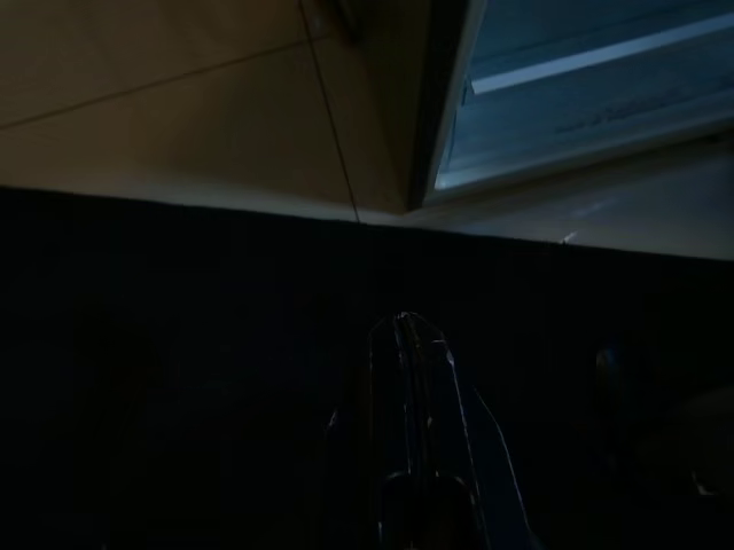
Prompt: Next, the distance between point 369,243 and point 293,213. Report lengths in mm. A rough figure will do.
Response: ~123 mm

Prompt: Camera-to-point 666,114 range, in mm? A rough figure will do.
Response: ~545 mm

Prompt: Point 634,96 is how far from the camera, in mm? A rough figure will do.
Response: ~494 mm

